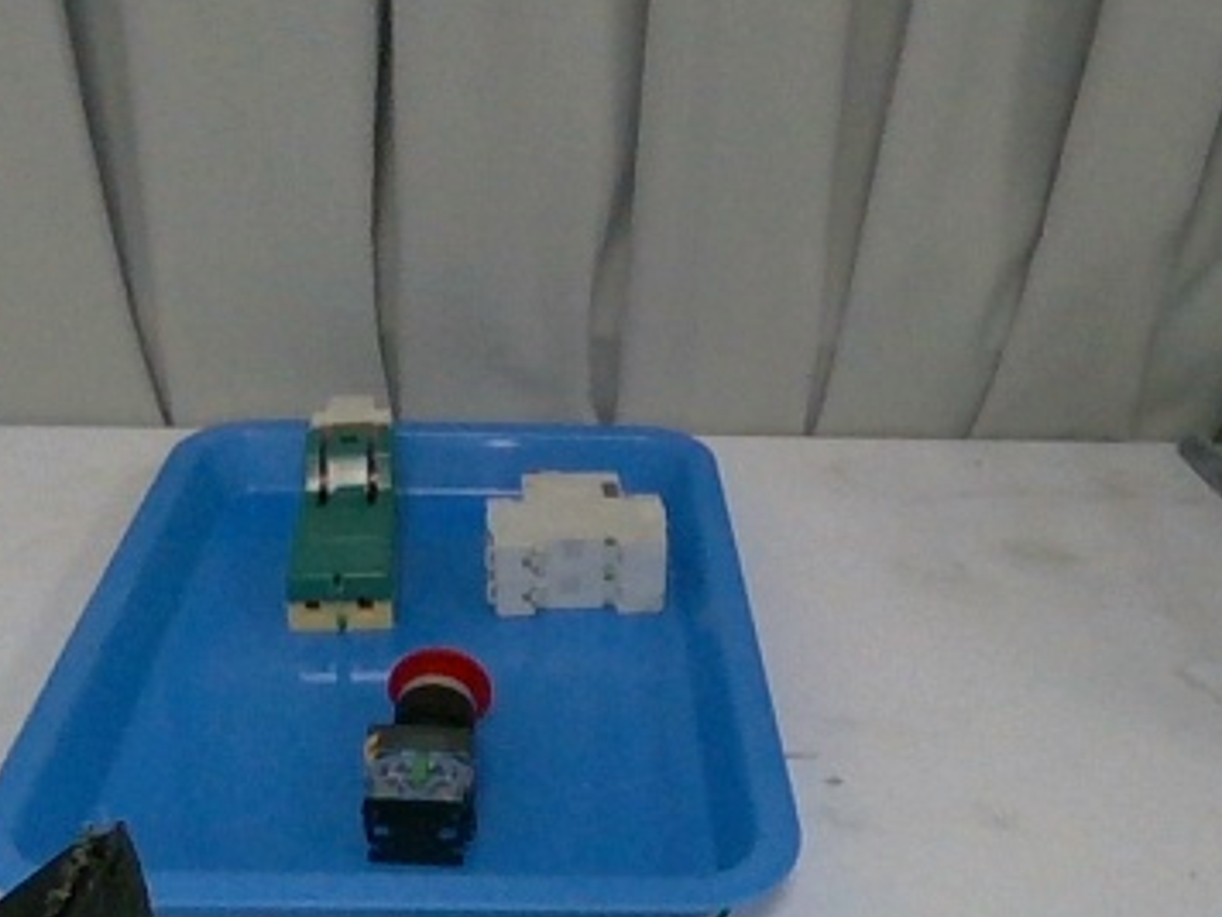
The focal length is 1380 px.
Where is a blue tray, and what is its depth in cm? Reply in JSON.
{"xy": [190, 719], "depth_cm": 53.0}
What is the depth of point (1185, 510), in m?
0.69
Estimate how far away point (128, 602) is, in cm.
55.2
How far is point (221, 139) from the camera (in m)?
0.65
